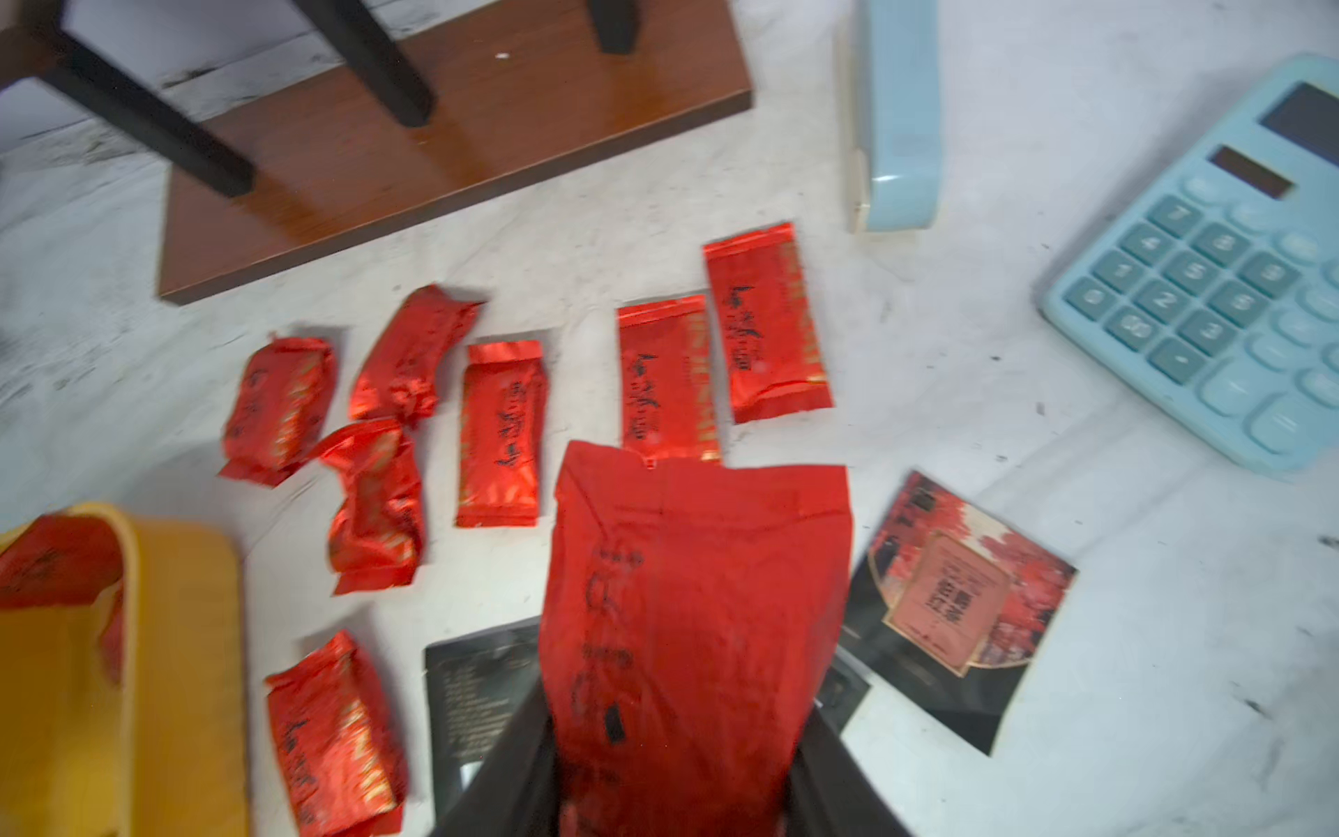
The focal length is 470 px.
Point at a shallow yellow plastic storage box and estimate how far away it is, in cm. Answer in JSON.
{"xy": [127, 762], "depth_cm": 22.3}
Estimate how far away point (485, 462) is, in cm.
27.9
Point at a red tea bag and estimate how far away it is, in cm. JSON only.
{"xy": [662, 329], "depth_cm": 27.7}
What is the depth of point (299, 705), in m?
0.257
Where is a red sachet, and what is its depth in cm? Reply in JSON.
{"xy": [778, 379], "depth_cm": 25.6}
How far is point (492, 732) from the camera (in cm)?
25.2
